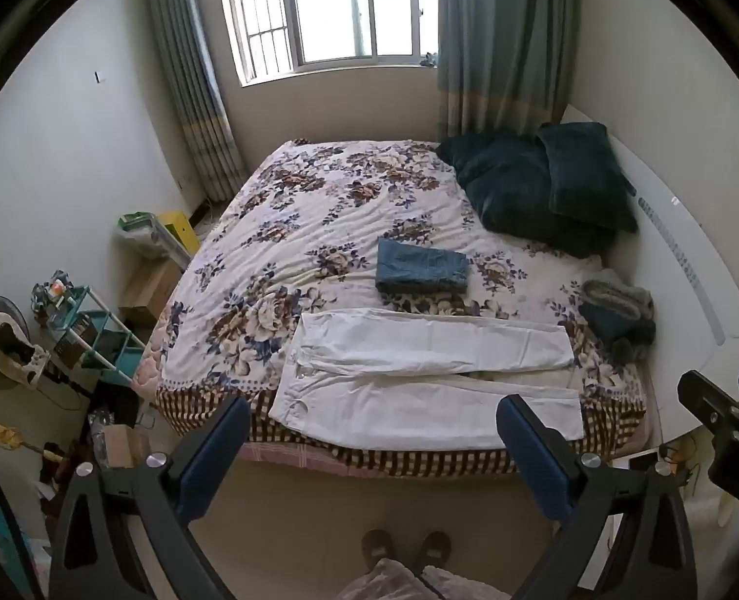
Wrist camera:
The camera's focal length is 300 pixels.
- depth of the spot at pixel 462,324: 86 cm
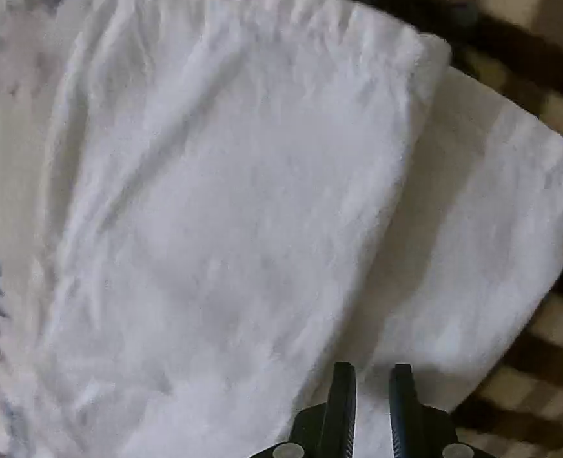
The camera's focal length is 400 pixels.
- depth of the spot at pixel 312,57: 10 cm
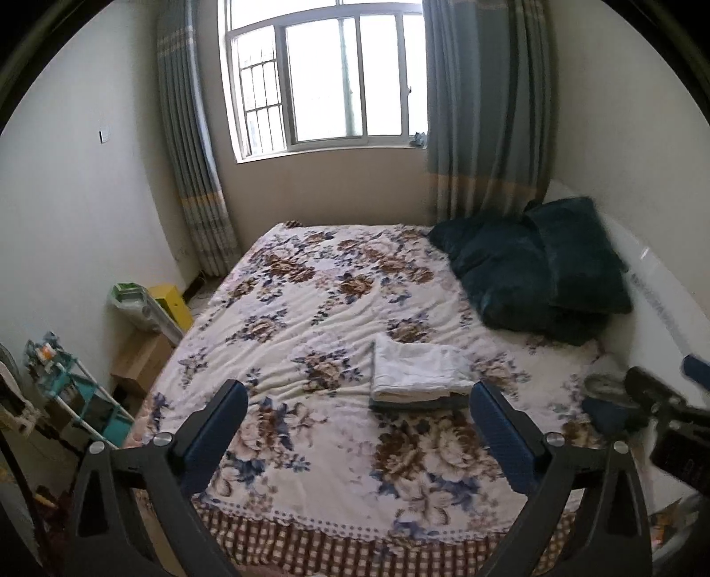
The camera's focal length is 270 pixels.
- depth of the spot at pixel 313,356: 91 cm
